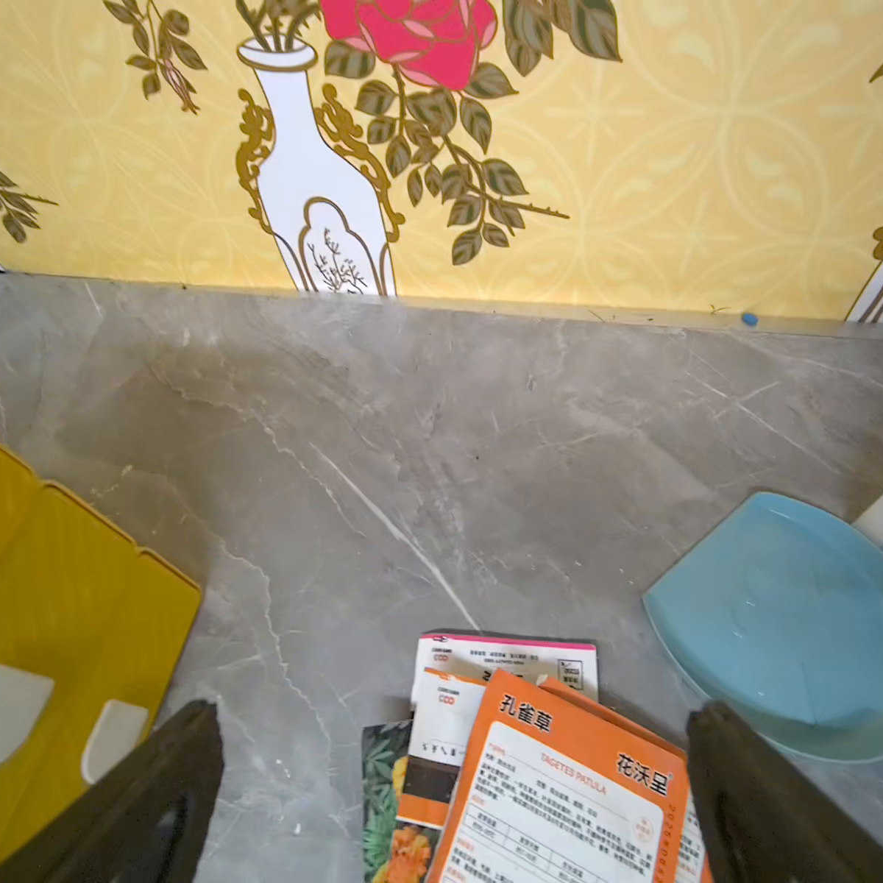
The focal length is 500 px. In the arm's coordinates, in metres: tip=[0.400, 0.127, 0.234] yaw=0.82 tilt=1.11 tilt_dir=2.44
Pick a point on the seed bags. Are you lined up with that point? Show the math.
Seed bags: at (558, 780)
Going straight down, the gripper lands at: (486, 800)
Error right in the image ≈ 0.038 m
Error up in the image ≈ 0.009 m
Image right, in the arm's axes = (cos(yaw), sin(yaw)) = (cos(0.82), sin(0.82)) = (0.682, 0.731)
Image up, in the arm's axes = (-sin(yaw), cos(yaw)) = (-0.731, 0.682)
Move = error right · image right + error up · image up = 0.038 · (0.682, 0.731) + 0.009 · (-0.731, 0.682) = (0.019, 0.034) m
New position = tip + move = (0.400, 0.127) + (0.019, 0.034) = (0.419, 0.161) m
Distance to move = √(0.019² + 0.034²) = 0.039 m
Lined up (within 0.02 m)? 0.039 ≥ 0.02, so no
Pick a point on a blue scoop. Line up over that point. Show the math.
Blue scoop: at (795, 611)
Going straight down, the gripper lands at: (486, 800)
Error right in the image ≈ 0.196 m
Error up in the image ≈ 0.093 m
Image right, in the arm's axes = (cos(yaw), sin(yaw)) = (cos(0.82), sin(0.82)) = (0.682, 0.731)
Image up, in the arm's axes = (-sin(yaw), cos(yaw)) = (-0.731, 0.682)
Move = error right · image right + error up · image up = 0.196 · (0.682, 0.731) + 0.093 · (-0.731, 0.682) = (0.066, 0.207) m
New position = tip + move = (0.400, 0.127) + (0.066, 0.207) = (0.466, 0.334) m
Distance to move = √(0.066² + 0.207²) = 0.217 m
Lined up before moving (within 0.02 m)? 0.217 ≥ 0.02, so no
